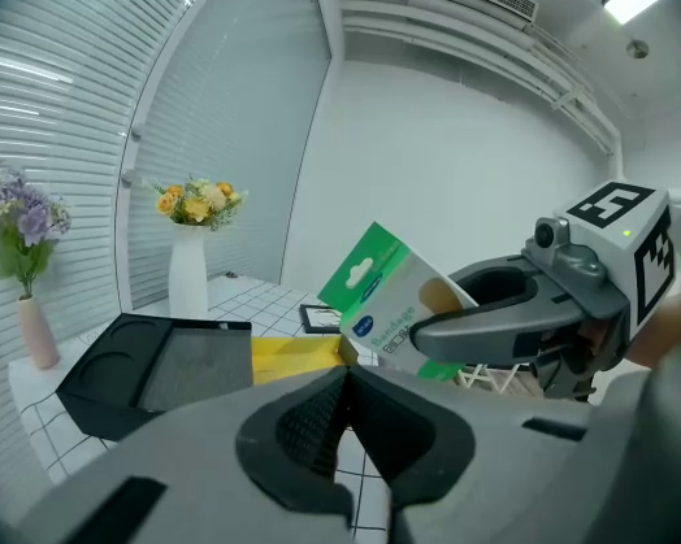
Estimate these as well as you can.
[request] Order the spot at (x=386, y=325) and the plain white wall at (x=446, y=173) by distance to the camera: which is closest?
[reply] The spot at (x=386, y=325)
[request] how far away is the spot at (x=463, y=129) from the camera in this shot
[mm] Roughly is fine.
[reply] 1106 mm
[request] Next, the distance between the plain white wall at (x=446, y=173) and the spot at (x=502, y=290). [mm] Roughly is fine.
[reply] 1404 mm
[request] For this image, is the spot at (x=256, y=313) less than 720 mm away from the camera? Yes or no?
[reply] Yes
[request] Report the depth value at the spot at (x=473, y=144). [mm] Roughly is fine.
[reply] 1116 mm
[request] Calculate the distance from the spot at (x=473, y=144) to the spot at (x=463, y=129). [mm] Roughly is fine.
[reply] 139 mm
